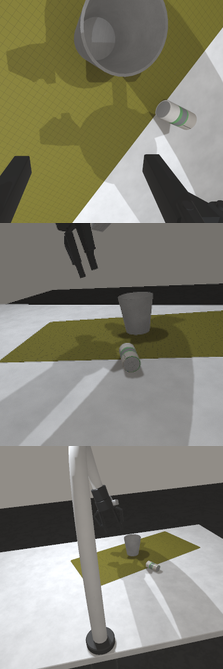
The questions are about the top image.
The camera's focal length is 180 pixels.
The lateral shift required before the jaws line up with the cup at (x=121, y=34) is 2 in to the right.
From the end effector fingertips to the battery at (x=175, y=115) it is 9 in.
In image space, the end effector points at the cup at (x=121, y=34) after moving up.
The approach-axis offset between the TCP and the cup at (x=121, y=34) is 7 in.
